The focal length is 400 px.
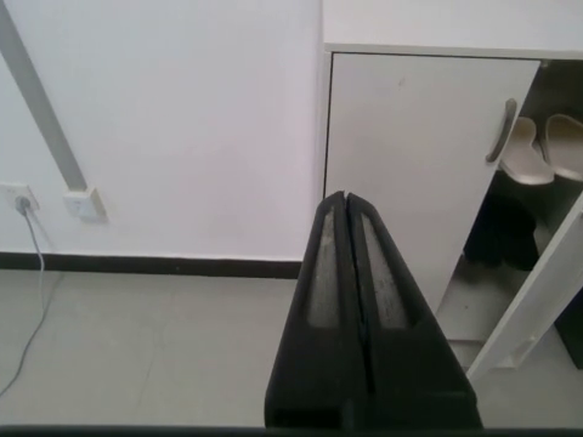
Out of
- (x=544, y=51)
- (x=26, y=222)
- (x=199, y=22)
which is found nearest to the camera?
(x=544, y=51)

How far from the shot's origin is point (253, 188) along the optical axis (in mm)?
917

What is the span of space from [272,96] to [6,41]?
461 mm

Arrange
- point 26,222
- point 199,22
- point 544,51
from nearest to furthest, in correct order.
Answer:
point 544,51, point 199,22, point 26,222

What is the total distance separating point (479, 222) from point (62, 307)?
1039 mm

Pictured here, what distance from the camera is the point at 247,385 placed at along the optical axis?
91.2 centimetres

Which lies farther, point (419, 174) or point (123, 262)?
point (123, 262)

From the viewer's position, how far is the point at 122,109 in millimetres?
801

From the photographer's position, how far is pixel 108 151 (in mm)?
870

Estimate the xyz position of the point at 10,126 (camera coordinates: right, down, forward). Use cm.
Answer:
(-57.4, -18.7, 84.7)

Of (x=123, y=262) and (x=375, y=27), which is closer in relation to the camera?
(x=375, y=27)

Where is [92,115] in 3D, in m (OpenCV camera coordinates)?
(-0.392, -0.203, 0.813)

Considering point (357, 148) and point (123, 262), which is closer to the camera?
point (357, 148)

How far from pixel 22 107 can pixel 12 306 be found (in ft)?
1.835

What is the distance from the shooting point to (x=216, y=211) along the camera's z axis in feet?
3.195

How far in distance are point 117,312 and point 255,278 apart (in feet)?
1.197

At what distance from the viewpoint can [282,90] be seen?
755 mm

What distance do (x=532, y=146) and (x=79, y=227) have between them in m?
1.023

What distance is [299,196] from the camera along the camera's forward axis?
0.924 m

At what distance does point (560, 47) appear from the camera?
0.428 meters

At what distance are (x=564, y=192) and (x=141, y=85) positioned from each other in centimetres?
83.6

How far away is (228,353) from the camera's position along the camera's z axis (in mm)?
967

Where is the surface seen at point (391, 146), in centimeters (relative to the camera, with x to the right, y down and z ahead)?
(12.9, -9.3, 50.9)
